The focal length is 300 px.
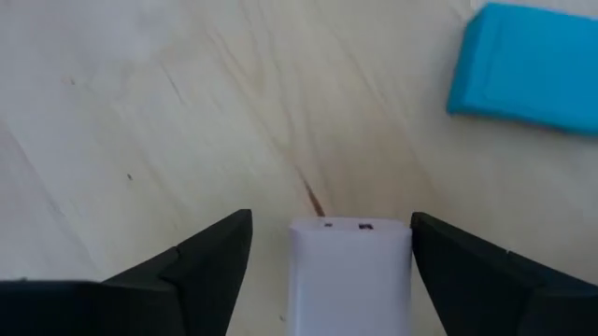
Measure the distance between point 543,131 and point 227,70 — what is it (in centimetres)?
12.3

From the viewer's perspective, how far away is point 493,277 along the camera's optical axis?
65 millimetres

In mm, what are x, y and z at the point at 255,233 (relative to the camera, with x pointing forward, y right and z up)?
(124, -19, -26)

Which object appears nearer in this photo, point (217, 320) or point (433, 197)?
point (217, 320)

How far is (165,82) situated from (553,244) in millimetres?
165

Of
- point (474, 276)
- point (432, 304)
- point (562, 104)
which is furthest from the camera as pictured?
point (432, 304)

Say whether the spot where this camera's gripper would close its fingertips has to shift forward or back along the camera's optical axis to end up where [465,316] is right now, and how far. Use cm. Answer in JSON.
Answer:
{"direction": "back", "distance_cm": 3.5}

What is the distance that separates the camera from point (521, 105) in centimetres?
9.8

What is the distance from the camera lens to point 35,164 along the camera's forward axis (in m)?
0.132

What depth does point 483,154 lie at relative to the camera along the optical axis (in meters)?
0.114

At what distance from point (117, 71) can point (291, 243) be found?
0.337 feet

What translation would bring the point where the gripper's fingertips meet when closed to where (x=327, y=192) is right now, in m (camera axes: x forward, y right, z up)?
(0.011, 0.000, 0.010)

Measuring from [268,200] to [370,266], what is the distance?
4.9 centimetres

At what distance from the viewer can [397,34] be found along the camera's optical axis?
115 millimetres

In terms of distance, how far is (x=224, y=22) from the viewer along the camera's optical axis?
0.395ft

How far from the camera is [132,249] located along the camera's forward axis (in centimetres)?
13.0

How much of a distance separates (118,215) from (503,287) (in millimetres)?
139

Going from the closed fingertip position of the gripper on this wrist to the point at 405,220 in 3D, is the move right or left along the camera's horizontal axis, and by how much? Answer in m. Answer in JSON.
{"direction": "right", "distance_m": 0.030}

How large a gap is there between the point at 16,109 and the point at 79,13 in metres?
0.051

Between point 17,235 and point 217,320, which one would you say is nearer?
point 217,320

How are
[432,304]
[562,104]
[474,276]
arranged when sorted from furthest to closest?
1. [432,304]
2. [562,104]
3. [474,276]

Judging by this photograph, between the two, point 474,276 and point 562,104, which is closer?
point 474,276

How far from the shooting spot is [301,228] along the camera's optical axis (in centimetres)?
9.8

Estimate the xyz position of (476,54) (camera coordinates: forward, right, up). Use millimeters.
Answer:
(99, 58, 39)

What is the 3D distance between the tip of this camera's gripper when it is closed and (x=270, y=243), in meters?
0.029

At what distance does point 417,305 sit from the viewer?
120mm

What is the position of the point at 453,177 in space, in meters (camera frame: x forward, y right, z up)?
(0.116, 0.058, -0.003)
